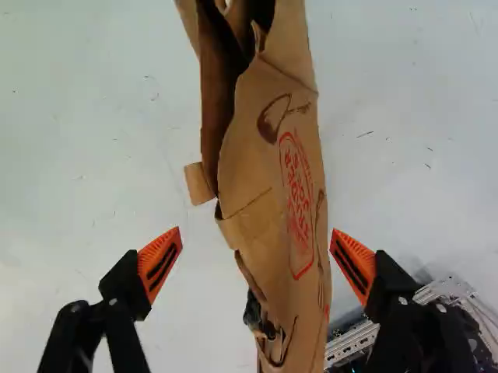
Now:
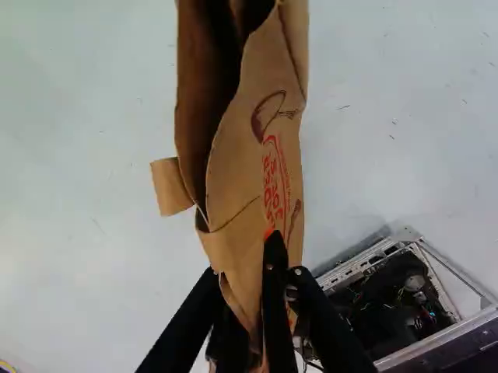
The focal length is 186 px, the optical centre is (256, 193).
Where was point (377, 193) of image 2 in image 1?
[412, 232]
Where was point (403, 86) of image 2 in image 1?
[441, 104]
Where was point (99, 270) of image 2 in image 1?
hidden
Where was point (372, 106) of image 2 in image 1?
[402, 131]
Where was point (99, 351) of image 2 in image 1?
out of view
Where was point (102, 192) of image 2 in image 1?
[86, 244]
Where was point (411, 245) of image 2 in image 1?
[459, 300]
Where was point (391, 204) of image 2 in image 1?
[430, 244]
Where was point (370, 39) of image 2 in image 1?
[397, 49]
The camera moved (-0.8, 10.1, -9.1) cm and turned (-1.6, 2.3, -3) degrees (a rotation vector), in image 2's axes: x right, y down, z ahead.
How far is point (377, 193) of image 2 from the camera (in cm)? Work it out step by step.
In image 1: (412, 232)
Lens distortion: small
Without the rotation = (412, 232) rotated by (1.6, -2.3, 3) degrees = (397, 233)
Parallax in y = 233 - 193 = 40 px
Pixels from centre = 233 - 193 = 40 px
Depth = (focal length * move down - pixels from centre * move ahead) / parallax = (186 * 10.1 - 40 * (-9.1)) / 40 = (1878.6 - (-364)) / 40 = 2242.6 / 40 = 56.1 cm
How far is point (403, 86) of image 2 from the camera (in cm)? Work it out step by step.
In image 1: (441, 104)
Lens distortion: too large to triangulate
Depth: about 45.5 cm
